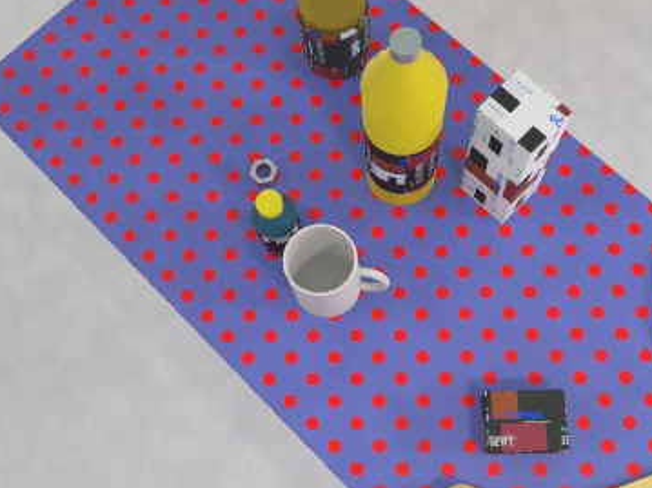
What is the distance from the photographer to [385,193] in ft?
3.292

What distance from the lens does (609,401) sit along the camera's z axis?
936mm

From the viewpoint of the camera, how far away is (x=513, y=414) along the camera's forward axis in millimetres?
885

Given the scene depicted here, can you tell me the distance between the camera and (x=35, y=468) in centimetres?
179.0

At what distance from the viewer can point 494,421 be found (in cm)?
88.4

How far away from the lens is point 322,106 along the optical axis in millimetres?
1082
